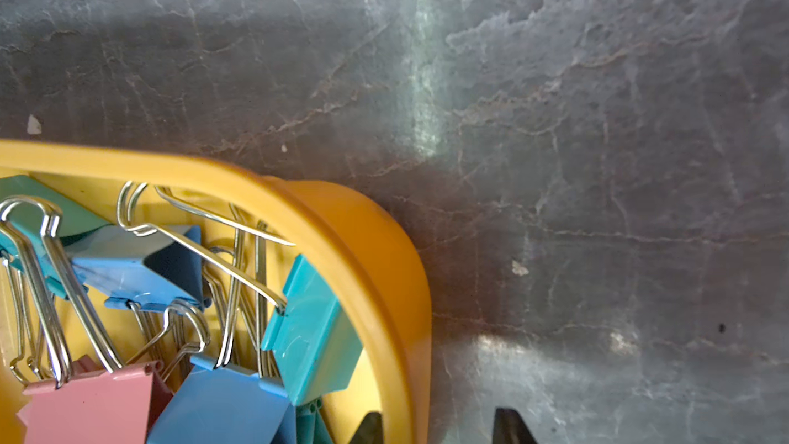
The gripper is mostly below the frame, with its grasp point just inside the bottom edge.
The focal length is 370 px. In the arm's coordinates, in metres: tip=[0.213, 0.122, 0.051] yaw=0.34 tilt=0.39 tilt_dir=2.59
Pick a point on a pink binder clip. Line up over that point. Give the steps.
Pink binder clip: at (91, 413)
Spot straight below the gripper: (438, 436)
Gap right in the image ≈ -0.135 m
Gap up in the image ≈ -0.023 m (measured in the arm's xy plane; from this camera angle, the point appears above the landing spot)
Image right, in the arm's axes = (cos(yaw), sin(yaw)) = (cos(0.34), sin(0.34)) = (0.943, 0.333)
Image up, in the arm's axes = (-sin(yaw), cos(yaw)) = (-0.333, 0.943)
Move = gap right · image right + gap up · image up = -0.135 · (0.943, 0.333) + (-0.023) · (-0.333, 0.943) = (-0.120, -0.067) m
New position = tip + move = (0.213, 0.122) + (-0.120, -0.067) = (0.093, 0.055) m
Distance to move = √((-0.120)² + (-0.067)²) = 0.137 m
Lined up before moving (within 0.02 m)? 0.137 ≥ 0.02, so no
